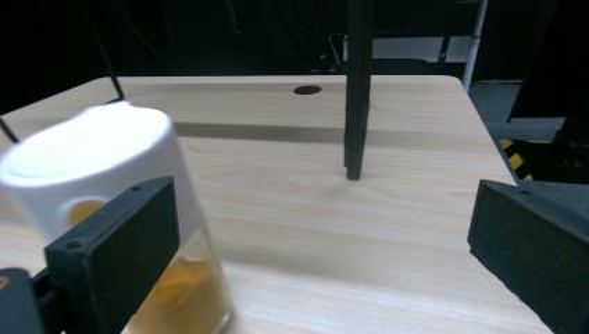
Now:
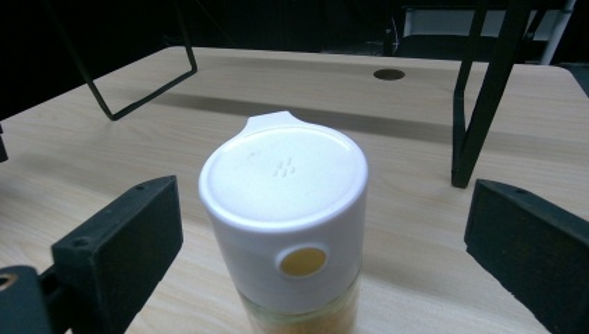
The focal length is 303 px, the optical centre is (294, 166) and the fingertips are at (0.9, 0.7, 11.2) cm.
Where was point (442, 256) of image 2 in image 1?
[339, 242]
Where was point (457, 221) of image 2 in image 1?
[350, 209]
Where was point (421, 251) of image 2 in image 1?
[315, 239]
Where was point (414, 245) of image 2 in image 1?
[308, 234]
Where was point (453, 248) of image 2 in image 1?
[351, 233]
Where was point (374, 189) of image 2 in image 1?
[275, 189]
